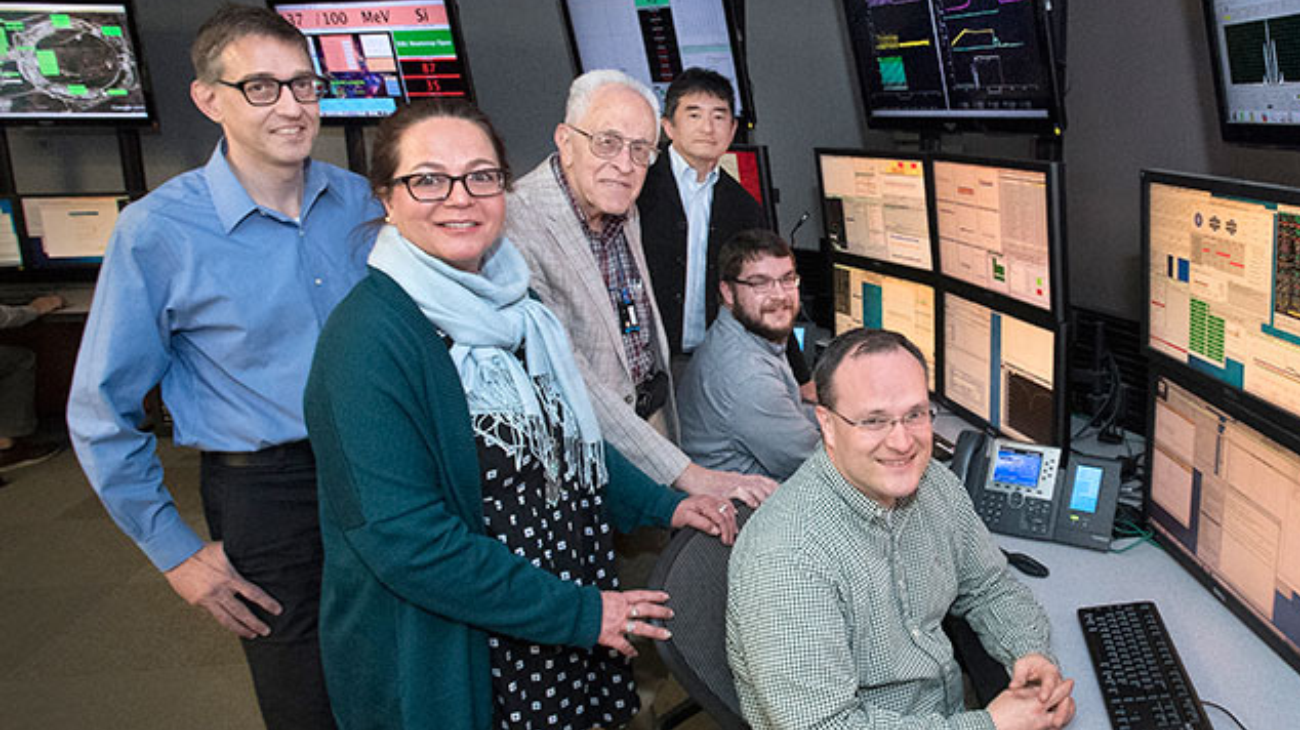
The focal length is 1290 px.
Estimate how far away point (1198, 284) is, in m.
2.01
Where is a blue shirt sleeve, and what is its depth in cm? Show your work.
Position in the image: (122, 400)
Edges: (126, 212), (154, 564)
Size in pixels = sqrt((154 - 126)**2 + (564 - 212)**2) = 353 px
Physical size ~ 52.9 cm
Depth = focal length * physical size / size in pixels = 1290 * 52.9 / 353 = 193.3 cm
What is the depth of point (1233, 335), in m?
1.93
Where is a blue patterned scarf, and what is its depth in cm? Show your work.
Position in the image: (495, 363)
Edges: (392, 226), (599, 484)
Size in pixels = sqrt((599 - 392)**2 + (484 - 226)**2) = 331 px
Physical size ~ 45.0 cm
Depth = focal length * physical size / size in pixels = 1290 * 45.0 / 331 = 175.4 cm
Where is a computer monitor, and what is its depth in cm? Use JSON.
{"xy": [1255, 523], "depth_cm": 190.2}
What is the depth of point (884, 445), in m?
1.81
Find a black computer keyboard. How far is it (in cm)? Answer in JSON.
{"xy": [1147, 692], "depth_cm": 178.4}
